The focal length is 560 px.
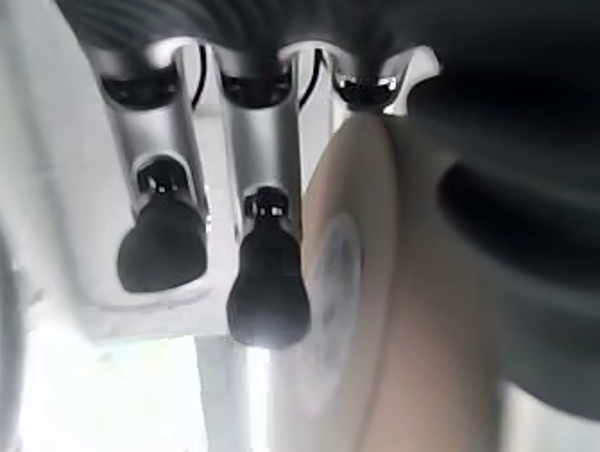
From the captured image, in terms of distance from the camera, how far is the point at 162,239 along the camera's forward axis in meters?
0.108

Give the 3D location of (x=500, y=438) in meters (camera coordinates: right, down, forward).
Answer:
(0.032, 0.033, 0.082)

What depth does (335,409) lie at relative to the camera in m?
0.100

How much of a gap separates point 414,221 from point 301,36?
0.032 m

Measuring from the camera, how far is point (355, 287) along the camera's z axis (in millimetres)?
101

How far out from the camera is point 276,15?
0.257 ft

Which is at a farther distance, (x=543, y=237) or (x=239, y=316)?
(x=239, y=316)

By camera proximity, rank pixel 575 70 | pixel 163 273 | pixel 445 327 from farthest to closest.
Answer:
pixel 163 273, pixel 445 327, pixel 575 70

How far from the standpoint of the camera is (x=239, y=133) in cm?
12.2

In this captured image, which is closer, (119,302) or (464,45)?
(464,45)

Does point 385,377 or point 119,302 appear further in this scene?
point 119,302

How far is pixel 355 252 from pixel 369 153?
18 mm

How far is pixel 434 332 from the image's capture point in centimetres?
8.7

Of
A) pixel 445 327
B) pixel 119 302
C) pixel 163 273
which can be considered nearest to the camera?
pixel 445 327

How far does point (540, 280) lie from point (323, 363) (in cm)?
5.9

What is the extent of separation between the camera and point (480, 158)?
61 millimetres

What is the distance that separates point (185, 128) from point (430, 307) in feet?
0.211

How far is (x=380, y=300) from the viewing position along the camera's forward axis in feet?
0.299

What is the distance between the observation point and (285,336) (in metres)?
0.096

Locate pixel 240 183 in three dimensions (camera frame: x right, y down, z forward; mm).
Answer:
(-13, -9, 129)

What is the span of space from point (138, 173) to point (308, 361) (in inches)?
2.02

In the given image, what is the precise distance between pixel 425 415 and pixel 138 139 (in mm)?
76

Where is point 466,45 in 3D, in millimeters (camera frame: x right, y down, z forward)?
(17, -18, 60)
